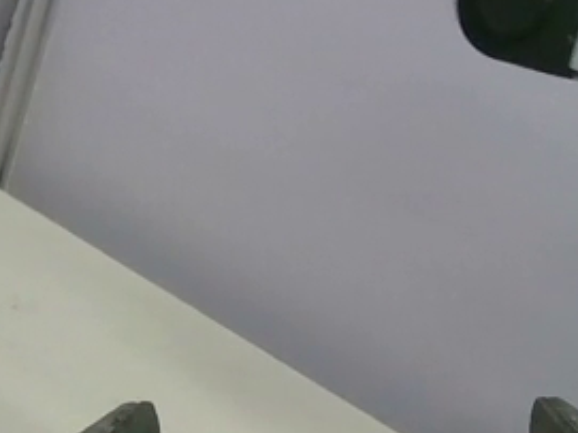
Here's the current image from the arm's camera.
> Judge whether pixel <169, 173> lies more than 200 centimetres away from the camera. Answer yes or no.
No.
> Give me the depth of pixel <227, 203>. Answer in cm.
91.6 centimetres.
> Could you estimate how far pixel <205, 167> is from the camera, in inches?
36.3 inches.
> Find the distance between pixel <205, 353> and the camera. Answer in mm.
789 millimetres.
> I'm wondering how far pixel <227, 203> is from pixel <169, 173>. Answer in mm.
77 millimetres.
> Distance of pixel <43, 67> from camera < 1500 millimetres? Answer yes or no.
Yes.
